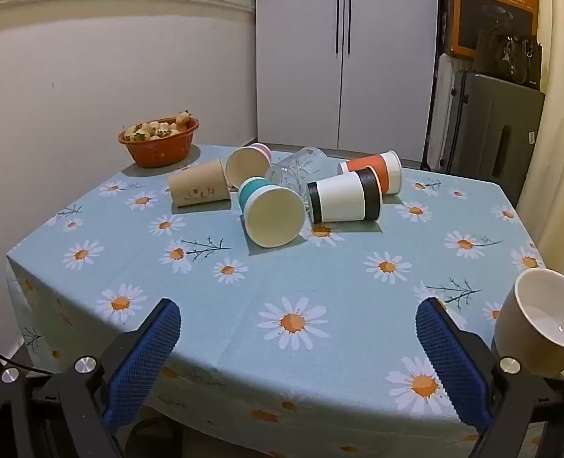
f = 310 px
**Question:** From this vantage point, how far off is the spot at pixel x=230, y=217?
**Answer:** Close to 436 millimetres.

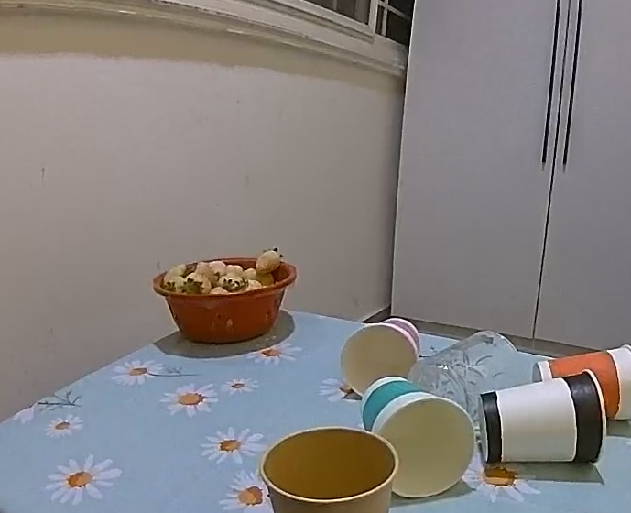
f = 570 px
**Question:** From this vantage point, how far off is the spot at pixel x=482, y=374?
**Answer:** Close to 445 millimetres.

